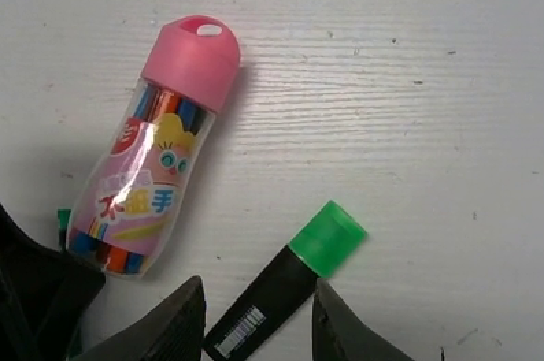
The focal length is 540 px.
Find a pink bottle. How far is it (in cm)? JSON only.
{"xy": [122, 219], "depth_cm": 25.5}
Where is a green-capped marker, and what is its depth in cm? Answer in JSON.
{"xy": [332, 235], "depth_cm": 27.1}
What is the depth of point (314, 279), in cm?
27.4
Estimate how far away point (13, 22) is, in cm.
30.3
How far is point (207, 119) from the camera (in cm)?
26.4
